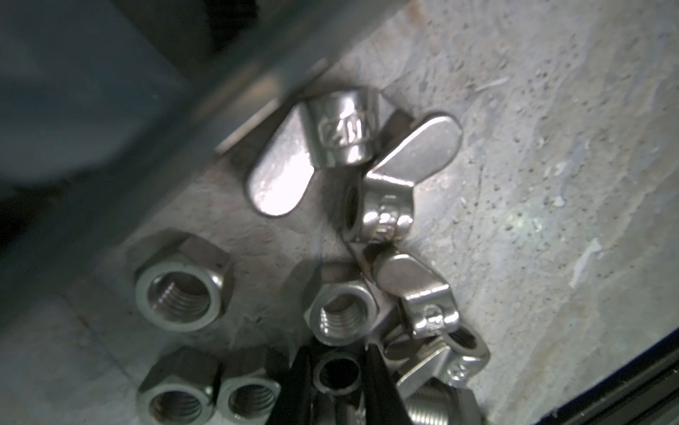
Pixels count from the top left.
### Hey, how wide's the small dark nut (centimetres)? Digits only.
1.6

